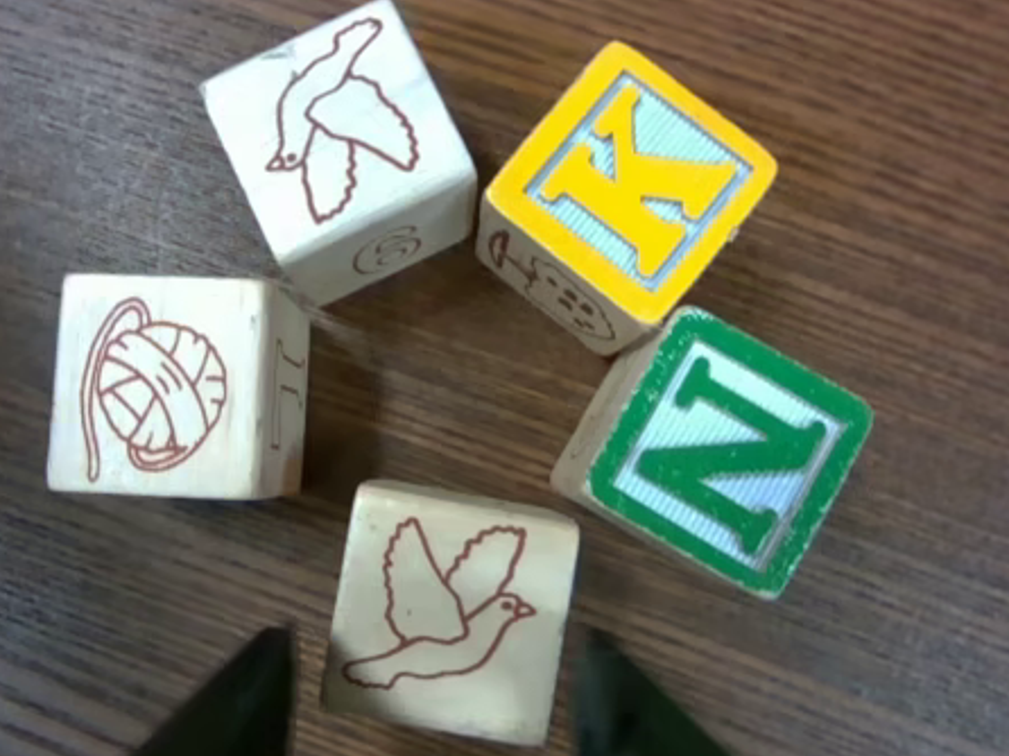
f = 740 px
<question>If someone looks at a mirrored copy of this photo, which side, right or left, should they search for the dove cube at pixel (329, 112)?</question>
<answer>right</answer>
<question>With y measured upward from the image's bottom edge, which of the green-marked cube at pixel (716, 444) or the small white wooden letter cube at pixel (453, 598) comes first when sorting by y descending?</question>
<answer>the green-marked cube</answer>
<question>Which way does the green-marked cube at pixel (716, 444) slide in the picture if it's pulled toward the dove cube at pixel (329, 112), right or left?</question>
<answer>left</answer>
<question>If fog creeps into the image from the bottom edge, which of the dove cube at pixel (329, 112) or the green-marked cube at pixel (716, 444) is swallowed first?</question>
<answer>the green-marked cube</answer>
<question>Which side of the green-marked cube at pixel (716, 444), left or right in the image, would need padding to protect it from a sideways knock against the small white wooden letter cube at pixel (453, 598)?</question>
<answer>left</answer>
